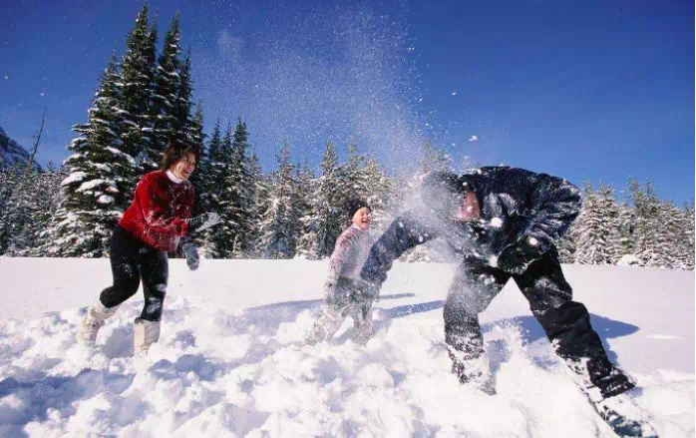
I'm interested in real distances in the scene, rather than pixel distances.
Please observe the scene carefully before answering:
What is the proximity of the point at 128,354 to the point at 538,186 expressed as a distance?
3.50 m

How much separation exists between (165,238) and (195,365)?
1060 millimetres

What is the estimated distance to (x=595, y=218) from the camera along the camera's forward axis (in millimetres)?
37938

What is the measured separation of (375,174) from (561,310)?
31164 millimetres

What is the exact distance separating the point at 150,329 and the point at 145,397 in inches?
39.9

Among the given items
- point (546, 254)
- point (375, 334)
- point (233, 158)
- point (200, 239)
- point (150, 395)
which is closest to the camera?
point (150, 395)

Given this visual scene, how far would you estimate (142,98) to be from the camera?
19.1m

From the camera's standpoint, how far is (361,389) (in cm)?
233

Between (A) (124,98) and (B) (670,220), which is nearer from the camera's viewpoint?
(A) (124,98)

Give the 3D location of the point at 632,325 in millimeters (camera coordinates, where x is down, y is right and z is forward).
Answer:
(1235, 3294, 4270)

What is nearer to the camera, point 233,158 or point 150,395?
point 150,395

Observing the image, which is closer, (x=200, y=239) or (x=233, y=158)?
(x=200, y=239)

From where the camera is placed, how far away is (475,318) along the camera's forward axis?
2.69 m

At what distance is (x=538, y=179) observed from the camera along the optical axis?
254cm

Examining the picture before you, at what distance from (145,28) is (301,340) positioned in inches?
910

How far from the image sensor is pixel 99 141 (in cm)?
1739

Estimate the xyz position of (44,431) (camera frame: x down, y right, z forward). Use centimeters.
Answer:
(102, -146, 177)

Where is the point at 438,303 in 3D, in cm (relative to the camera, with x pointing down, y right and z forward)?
(122, 130, 530)

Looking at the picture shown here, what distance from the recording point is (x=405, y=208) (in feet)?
11.1

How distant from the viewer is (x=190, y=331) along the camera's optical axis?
3.61 m

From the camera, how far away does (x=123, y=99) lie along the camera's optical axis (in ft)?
60.9

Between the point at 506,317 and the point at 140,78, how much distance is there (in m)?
21.1

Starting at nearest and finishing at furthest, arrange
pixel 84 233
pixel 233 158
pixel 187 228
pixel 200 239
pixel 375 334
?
pixel 187 228 → pixel 375 334 → pixel 84 233 → pixel 200 239 → pixel 233 158
